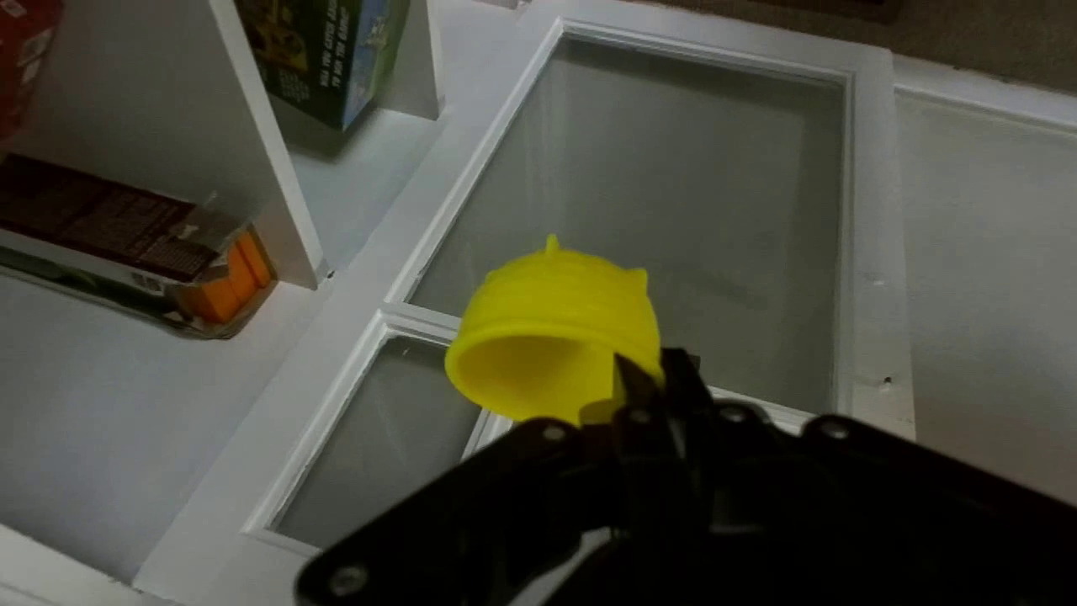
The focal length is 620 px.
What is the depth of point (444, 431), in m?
0.519
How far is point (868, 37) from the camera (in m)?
0.929
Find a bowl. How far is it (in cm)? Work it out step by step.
Position in the image: (559, 295)
Endpoints: (468, 303), (663, 378)
Apparent span = sqrt((663 - 468)**2 + (378 - 303)**2) = 209 px
Real span ~ 5.2 cm
Depth = focal length * real span / apparent span = 620 * 5.2 / 209 = 15.4 cm
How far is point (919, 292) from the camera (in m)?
0.679
